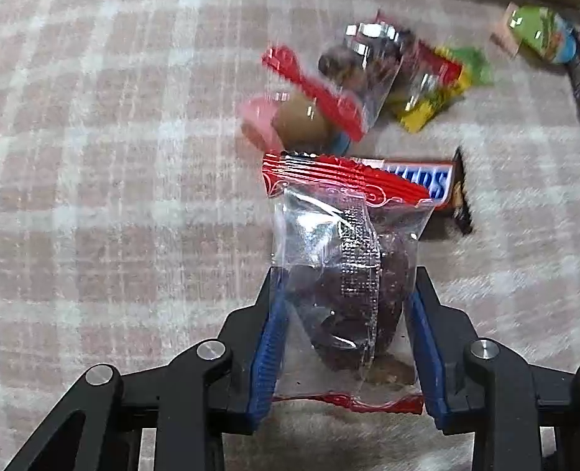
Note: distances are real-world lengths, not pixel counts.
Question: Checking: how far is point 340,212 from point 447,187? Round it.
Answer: 6 cm

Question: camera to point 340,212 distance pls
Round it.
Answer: 11 cm

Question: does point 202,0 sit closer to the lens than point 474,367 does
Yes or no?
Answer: no

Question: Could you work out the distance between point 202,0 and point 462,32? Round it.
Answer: 15 cm

